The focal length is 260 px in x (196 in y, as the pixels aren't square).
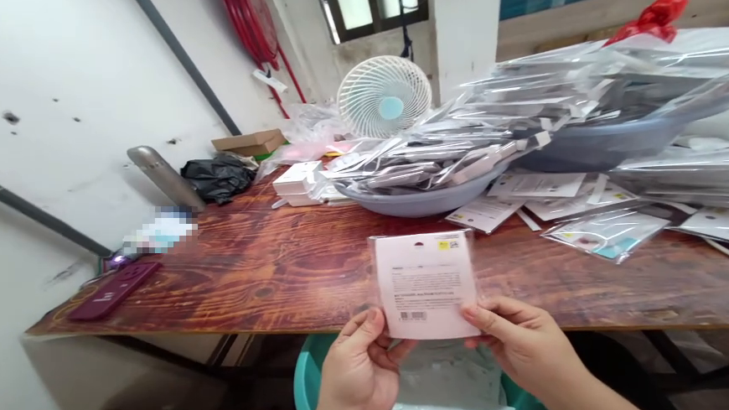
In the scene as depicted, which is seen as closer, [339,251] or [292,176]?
[339,251]

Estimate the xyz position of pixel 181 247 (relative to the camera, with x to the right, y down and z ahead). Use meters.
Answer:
(-0.447, 0.138, 0.639)

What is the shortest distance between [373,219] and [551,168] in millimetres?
395

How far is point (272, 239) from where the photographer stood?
22.50 inches

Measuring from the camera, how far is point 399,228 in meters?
0.50

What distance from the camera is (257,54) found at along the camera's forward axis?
139.8 cm

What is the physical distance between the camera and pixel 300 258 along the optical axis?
486 mm

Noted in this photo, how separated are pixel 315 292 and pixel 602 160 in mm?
573

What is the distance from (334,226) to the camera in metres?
0.57

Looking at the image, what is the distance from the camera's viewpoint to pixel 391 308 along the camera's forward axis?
23.6cm

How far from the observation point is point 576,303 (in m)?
0.28

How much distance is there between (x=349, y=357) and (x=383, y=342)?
0.214 feet

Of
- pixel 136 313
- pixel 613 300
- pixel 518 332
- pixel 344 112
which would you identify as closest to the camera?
pixel 518 332

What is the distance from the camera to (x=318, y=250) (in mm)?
496

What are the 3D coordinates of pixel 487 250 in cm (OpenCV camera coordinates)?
(19.4, 9.4, 39.8)

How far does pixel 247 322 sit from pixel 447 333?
0.30m

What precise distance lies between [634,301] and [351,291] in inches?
13.60

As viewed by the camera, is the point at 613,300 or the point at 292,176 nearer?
the point at 613,300

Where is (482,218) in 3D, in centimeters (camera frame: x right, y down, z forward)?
(20.5, 3.1, 44.9)

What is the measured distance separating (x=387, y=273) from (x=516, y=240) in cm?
26.9

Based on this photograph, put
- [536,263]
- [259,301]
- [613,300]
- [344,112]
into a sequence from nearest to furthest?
1. [613,300]
2. [536,263]
3. [259,301]
4. [344,112]

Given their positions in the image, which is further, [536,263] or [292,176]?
[292,176]

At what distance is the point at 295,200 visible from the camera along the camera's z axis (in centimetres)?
69.4
